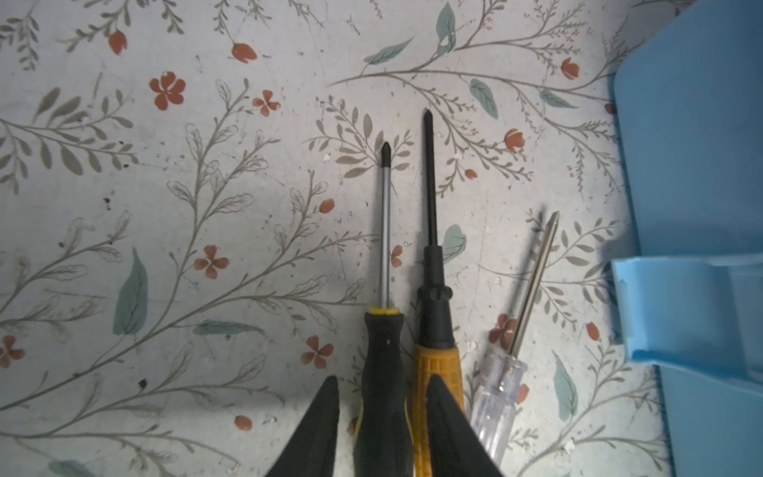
1. Does the gripper's pointing line pass within 3.3 cm of the black-yellow screwdriver seen at (382, 428)? (yes/no)
yes
2. Which lateral side of the fingertips, as seen in the photo, is the orange-handled screwdriver seen at (438, 358) on?
right
